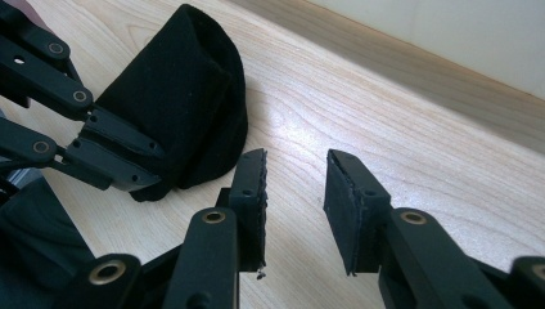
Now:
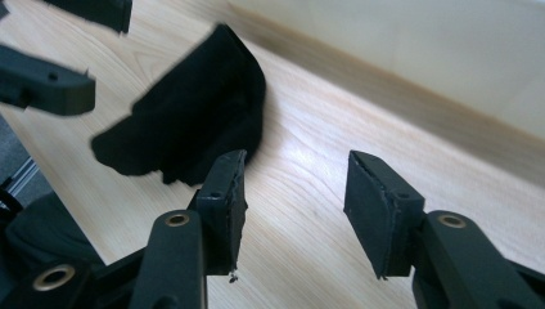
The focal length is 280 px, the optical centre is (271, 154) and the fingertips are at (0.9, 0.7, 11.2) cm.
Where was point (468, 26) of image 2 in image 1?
out of view
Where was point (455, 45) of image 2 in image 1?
out of view
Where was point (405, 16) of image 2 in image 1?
out of view
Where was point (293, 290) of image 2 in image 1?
[292, 284]
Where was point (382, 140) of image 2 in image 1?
[397, 120]
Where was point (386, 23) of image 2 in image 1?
out of view
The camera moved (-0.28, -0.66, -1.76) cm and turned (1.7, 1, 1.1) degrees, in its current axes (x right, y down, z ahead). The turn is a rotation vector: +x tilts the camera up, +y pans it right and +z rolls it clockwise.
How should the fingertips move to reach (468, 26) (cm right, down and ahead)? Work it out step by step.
In image 1: out of view, so can't triangulate
Estimated depth ~ 10.9 cm
Right of the camera = (x - centre x) * depth / focal length = (468 - 271) * 10.9 / 280 = 7.7 cm
Down from the camera = (y - centre y) * depth / focal length = (26 - 154) * 10.9 / 280 = -5.0 cm
Offset = (right, down, depth) - fingertips = (7.7, -5.0, 10.9) - (0.9, 0.7, 11.2) = (6.8, -5.7, -0.3) cm
Would closing now pinch that exact spot? no
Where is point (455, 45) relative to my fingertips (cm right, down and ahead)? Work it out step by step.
In image 1: out of view, so can't triangulate
Estimated depth ~ 12.0 cm
Right of the camera = (x - centre x) * depth / focal length = (455 - 271) * 12.0 / 280 = 7.9 cm
Down from the camera = (y - centre y) * depth / focal length = (45 - 154) * 12.0 / 280 = -4.7 cm
Offset = (right, down, depth) - fingertips = (7.9, -4.7, 12.0) - (0.9, 0.7, 11.2) = (7.0, -5.4, 0.8) cm
Would closing now pinch that exact spot? no
